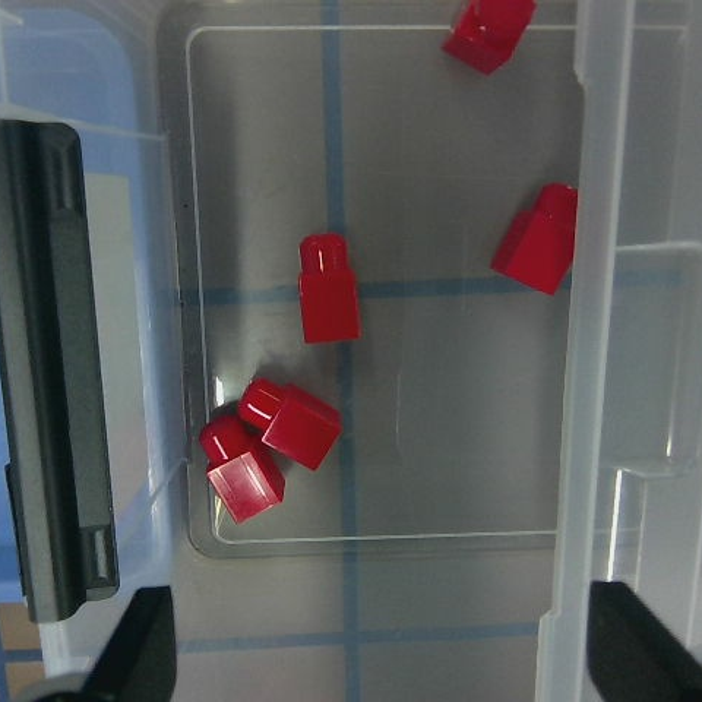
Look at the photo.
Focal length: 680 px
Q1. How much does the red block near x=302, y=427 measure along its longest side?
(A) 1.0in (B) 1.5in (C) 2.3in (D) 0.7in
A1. C

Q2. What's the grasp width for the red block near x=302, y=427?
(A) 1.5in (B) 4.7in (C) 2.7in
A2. A

